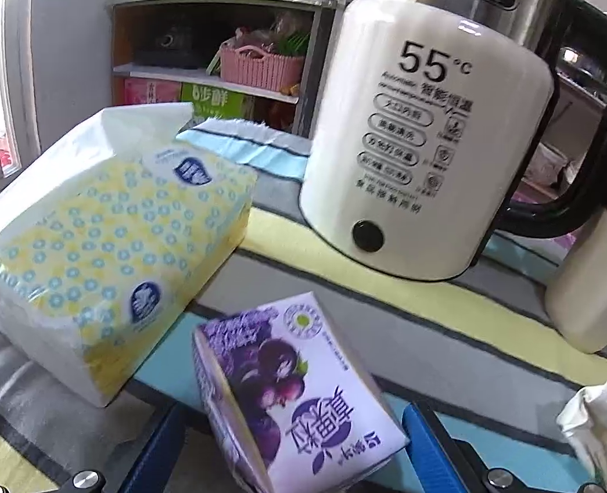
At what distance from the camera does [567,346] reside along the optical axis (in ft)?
0.671

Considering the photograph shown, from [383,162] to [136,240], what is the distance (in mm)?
130

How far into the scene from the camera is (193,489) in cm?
10.2

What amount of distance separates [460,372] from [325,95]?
0.598 ft

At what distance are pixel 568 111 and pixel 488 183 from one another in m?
1.169

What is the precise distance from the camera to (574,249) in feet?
0.699

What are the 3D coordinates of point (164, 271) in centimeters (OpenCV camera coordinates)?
(-5.3, 0.8, 12.9)

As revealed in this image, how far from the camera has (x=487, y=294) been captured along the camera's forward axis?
0.752 feet

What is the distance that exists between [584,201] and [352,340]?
0.183m

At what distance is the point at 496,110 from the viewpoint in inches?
6.18

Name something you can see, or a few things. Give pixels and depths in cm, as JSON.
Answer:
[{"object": "small purple drink carton", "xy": [294, 404], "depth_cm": 10.3}]

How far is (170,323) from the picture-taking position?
0.493 ft

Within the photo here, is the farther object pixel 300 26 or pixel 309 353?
pixel 300 26

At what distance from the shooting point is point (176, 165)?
0.537ft

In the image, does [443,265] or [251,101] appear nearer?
[443,265]

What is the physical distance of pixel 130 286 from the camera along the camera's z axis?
4.59 inches

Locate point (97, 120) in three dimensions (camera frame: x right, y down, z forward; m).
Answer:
(-0.099, -0.067, 0.147)

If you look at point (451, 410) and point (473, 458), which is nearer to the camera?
point (473, 458)
